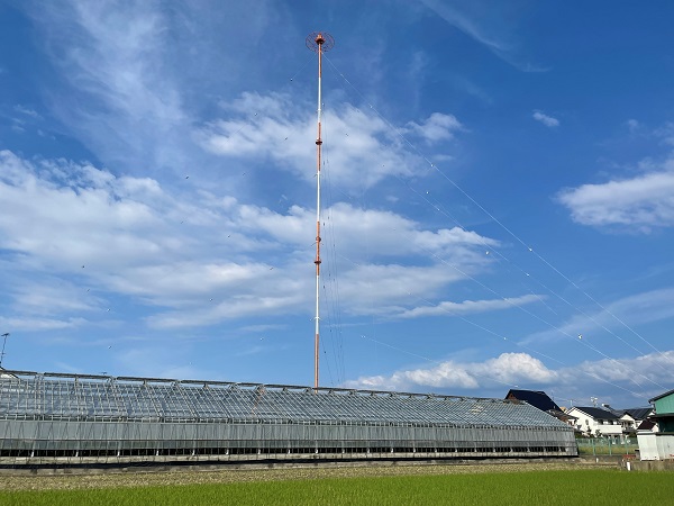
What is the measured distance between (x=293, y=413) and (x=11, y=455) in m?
27.8

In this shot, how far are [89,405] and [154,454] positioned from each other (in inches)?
283

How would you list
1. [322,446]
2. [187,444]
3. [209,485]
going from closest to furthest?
1. [209,485]
2. [187,444]
3. [322,446]

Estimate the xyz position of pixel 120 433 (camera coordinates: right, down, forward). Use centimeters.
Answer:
(-1836, 1530, 4959)

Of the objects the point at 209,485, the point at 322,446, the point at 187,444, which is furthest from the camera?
the point at 322,446

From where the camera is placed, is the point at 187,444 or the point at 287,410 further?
the point at 287,410

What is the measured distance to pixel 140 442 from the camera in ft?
166

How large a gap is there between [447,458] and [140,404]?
127 feet

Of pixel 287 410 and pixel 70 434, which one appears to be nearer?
pixel 70 434

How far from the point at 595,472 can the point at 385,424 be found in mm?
24138

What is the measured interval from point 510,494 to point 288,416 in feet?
82.1

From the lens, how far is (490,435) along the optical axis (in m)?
79.2

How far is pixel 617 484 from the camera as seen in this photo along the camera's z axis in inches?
2090

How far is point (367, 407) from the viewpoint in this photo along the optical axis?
73.4 meters

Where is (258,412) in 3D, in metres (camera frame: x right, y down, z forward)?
(-8.13, 16.55, 60.81)

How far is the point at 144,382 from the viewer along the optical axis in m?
59.8

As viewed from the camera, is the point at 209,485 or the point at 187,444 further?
the point at 187,444

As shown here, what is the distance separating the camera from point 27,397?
49281 millimetres

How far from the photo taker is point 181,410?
55562 millimetres

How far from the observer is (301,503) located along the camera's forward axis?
37.0 m

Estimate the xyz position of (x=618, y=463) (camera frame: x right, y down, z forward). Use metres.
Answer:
(36.61, 27.40, 76.00)

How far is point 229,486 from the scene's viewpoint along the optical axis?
4406 cm

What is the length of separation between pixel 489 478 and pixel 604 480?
36.2 ft
